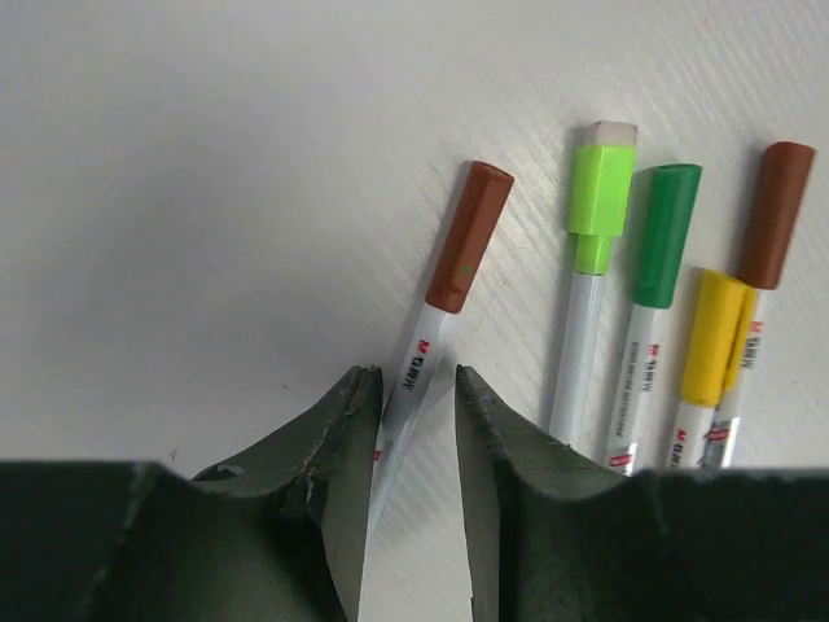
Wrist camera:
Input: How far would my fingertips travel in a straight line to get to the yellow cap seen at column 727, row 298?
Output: Looks like 9.5 cm.
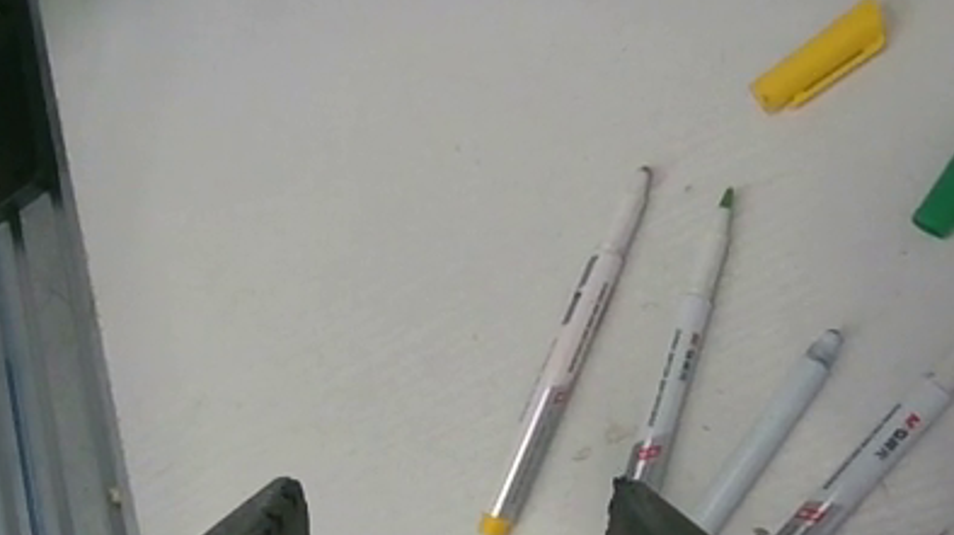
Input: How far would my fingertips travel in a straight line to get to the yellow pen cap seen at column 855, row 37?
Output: Looks like 20.9 cm.
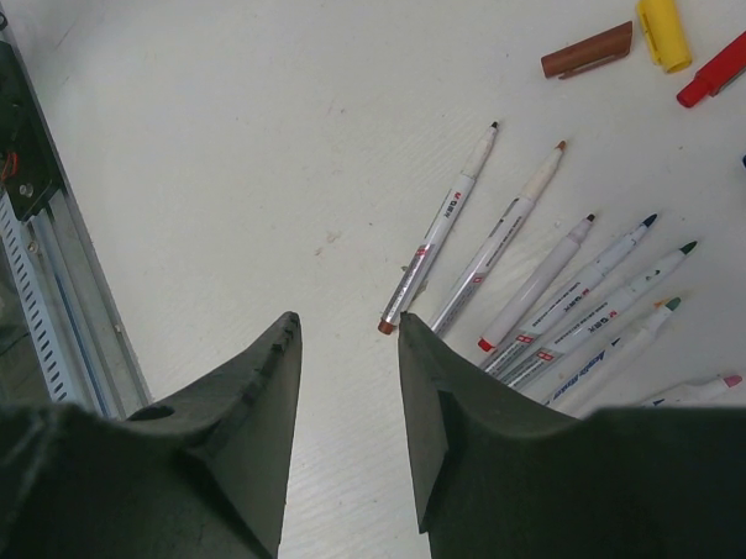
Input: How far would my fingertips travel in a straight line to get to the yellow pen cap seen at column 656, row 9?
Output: Looks like 20.8 cm.
